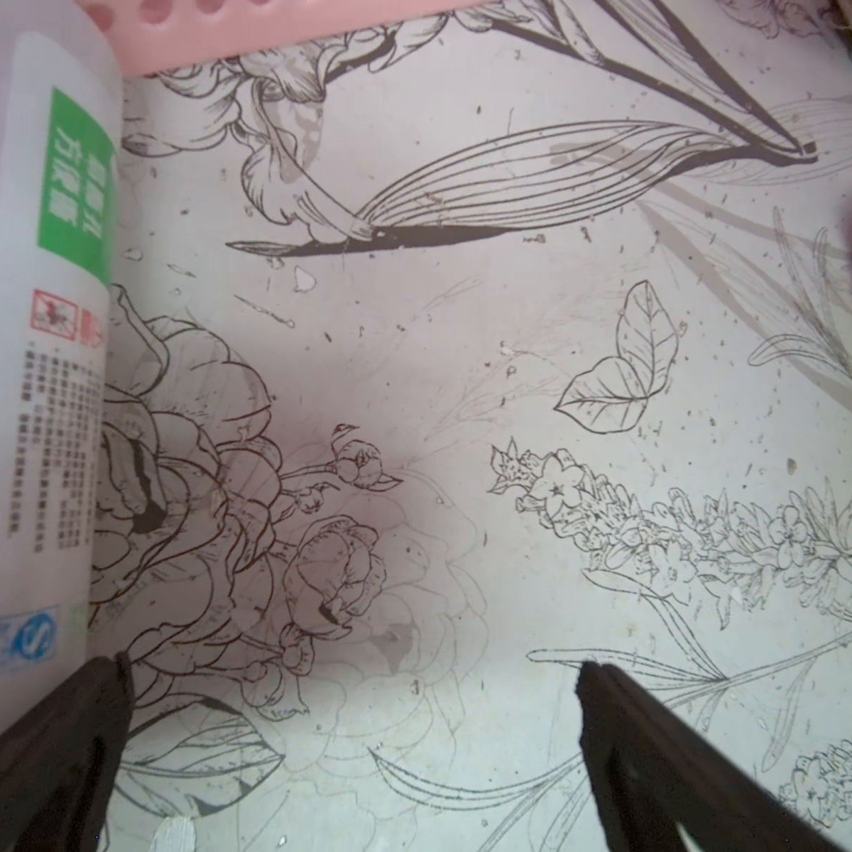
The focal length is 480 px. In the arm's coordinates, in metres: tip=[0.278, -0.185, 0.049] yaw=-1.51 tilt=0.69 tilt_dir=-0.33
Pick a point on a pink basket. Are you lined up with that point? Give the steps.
Pink basket: pixel (162, 33)
Going straight down, the gripper lands at: (316, 637)
Gap right in the picture ≈ -0.047 m
Gap up in the picture ≈ 0.153 m
Picture right, in the arm's axes = (cos(yaw), sin(yaw)) = (cos(-1.51), sin(-1.51)) = (0.061, -0.998)
Picture up, in the arm's axes = (-sin(yaw), cos(yaw)) = (0.998, 0.061)
Move = gap right × picture right + gap up × picture up = -0.047 × (0.061, -0.998) + 0.153 × (0.998, 0.061) = (0.150, 0.056) m
New position = tip + move = (0.278, -0.185) + (0.150, 0.056) = (0.428, -0.129) m
Distance to move = √(0.150² + 0.056²) = 0.160 m
Lined up (within 0.02 m)? 0.160 ≥ 0.02, so no
